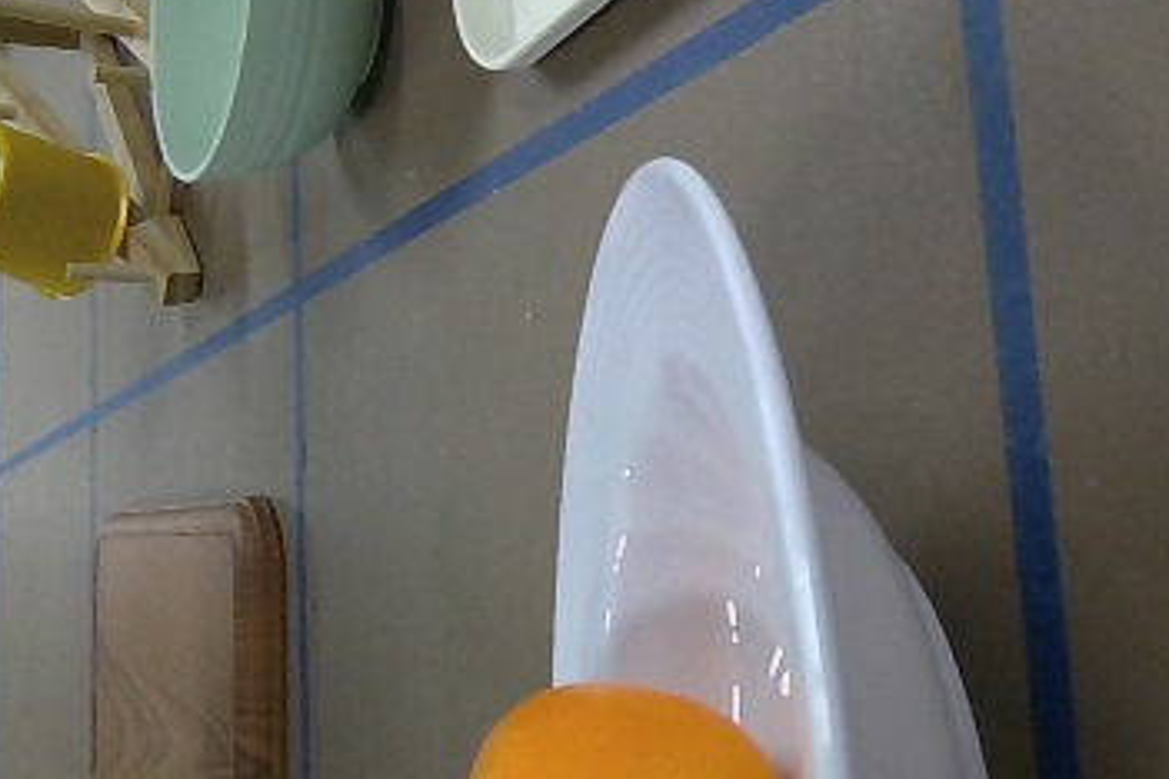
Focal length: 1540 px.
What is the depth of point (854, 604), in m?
0.18
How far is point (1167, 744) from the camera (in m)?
0.23
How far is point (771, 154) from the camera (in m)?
0.34
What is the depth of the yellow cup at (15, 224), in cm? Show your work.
Physical size ≈ 6.4 cm
Endpoints: (0, 271), (43, 142)
Apparent size = sqrt((43 - 0)^2 + (271 - 142)^2) = 136 px
Distance from the camera = focal length * physical size / apparent size = 1540 * 6.4 / 136 = 72.5 cm
